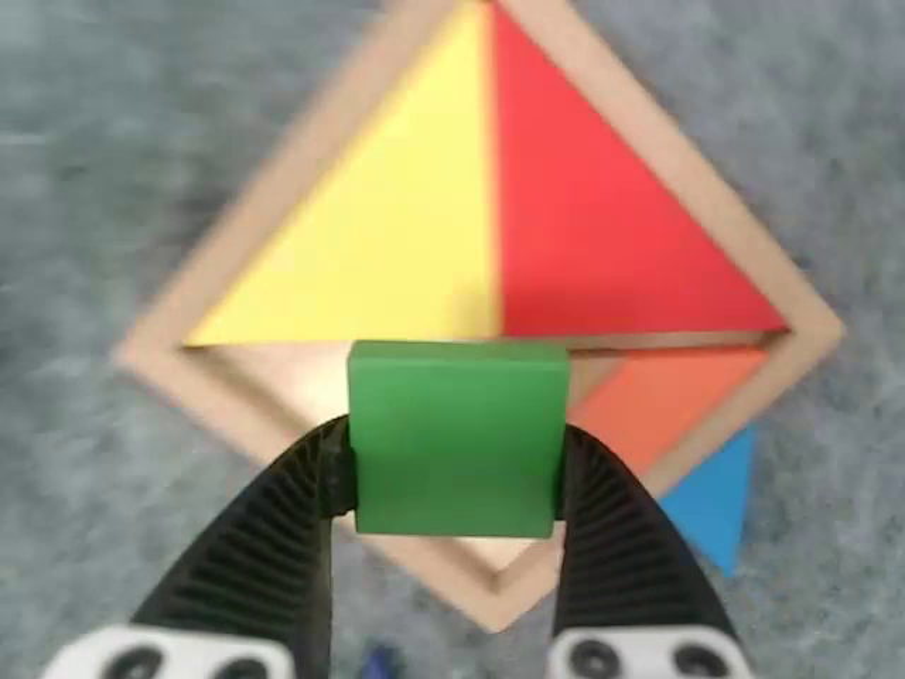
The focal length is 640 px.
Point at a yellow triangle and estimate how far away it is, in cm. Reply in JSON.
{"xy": [385, 255], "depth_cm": 14.7}
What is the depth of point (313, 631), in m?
0.081
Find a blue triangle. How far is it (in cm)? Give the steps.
Position in the image: (709, 501)
Edges: (672, 490), (746, 502)
Size in pixels = sqrt((746 - 672)**2 + (502 - 490)**2) = 75 px
Physical size ~ 2.1 cm
Distance from the camera = focal length * physical size / size in pixels = 640 * 2.1 / 75 = 17.9 cm
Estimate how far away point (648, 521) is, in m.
0.097
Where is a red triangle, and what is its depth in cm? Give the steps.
Position in the image: (604, 255)
Edges: (502, 289), (642, 163)
Size in pixels = sqrt((642 - 502)**2 + (289 - 163)**2) = 188 px
Physical size ~ 4.2 cm
Distance from the camera = focal length * physical size / size in pixels = 640 * 4.2 / 188 = 14.3 cm
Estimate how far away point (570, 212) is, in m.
0.146
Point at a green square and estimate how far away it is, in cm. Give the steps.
Position in the image: (457, 425)
Edges: (351, 438), (562, 441)
Size in pixels = sqrt((562 - 351)**2 + (441 - 438)**2) = 211 px
Physical size ~ 3.8 cm
Distance from the camera = focal length * physical size / size in pixels = 640 * 3.8 / 211 = 11.5 cm
